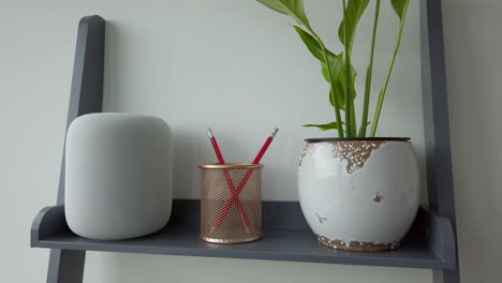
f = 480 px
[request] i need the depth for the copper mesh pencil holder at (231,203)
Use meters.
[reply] 0.659 meters
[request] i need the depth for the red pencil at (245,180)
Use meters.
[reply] 0.664 meters
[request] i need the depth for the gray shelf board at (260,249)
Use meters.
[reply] 0.617 meters
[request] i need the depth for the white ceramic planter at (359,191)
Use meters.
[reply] 0.570 meters
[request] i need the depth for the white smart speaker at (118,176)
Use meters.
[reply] 0.654 meters
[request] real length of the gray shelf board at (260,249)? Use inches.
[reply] 21.8 inches
